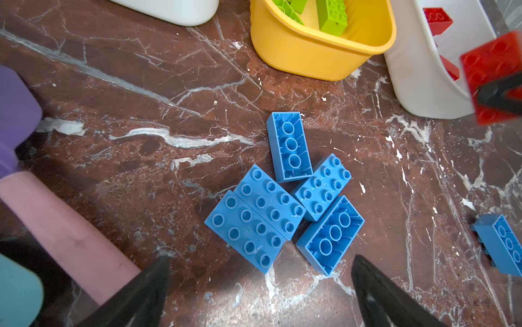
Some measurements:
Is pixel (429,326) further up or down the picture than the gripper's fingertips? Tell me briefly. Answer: In the picture, pixel (429,326) appears further down.
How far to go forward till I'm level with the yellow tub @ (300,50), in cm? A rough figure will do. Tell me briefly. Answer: Approximately 15 cm.
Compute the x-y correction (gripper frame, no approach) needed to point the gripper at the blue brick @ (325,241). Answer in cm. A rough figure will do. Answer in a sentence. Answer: It's 6 cm right and 5 cm down in the gripper's frame.
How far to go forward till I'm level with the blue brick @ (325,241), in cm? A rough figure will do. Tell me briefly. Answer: Approximately 6 cm.
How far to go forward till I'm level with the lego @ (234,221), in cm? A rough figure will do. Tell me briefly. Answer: Approximately 5 cm.
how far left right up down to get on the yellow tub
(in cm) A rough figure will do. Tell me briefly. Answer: Just 4 cm right and 10 cm up.
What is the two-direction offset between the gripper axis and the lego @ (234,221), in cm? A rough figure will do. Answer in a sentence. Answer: The alignment correction needed for the lego @ (234,221) in the gripper's own frame is 2 cm left and 2 cm down.
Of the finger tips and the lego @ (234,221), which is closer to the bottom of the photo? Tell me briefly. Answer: The finger tips are closer to the bottom edge than the lego @ (234,221).
